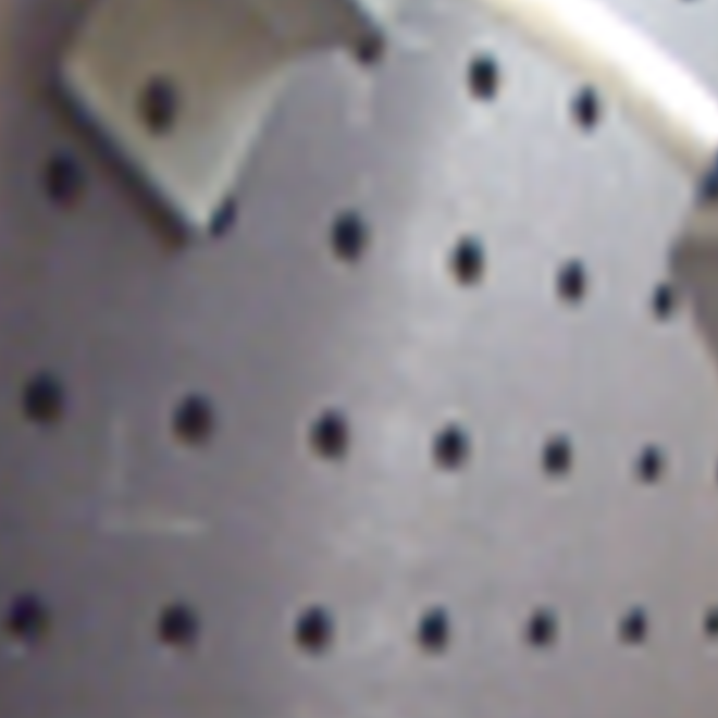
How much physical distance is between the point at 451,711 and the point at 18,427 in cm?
8.6

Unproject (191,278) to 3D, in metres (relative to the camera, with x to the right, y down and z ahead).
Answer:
(-0.025, -0.009, 0.192)

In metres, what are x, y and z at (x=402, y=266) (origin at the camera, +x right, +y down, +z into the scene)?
(0.007, -0.011, 0.212)

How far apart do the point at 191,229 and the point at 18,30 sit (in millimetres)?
33

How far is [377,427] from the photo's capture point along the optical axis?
21.2 centimetres

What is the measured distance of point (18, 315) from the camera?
0.179 meters

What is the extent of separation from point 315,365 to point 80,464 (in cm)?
4.0

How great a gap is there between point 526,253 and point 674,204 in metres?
0.037

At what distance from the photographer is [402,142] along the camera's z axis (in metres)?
0.211

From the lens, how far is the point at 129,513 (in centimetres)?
18.9

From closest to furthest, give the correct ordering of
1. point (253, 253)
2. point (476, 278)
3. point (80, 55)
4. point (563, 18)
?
point (563, 18)
point (80, 55)
point (253, 253)
point (476, 278)

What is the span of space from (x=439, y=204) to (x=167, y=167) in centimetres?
5.1

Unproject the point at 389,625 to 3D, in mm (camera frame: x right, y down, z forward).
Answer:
(5, 33, 215)

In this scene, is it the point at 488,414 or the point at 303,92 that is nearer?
the point at 303,92

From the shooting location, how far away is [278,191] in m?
0.199

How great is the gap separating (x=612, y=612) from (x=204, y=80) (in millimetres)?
111

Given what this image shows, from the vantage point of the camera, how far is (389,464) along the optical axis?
0.700 feet

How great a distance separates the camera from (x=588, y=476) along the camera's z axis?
23.7cm

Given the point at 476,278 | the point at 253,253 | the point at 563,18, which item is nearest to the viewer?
the point at 563,18

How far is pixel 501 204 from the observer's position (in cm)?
22.3

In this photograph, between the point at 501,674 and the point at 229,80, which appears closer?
the point at 229,80

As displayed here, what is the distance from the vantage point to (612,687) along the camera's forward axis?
24.3 cm
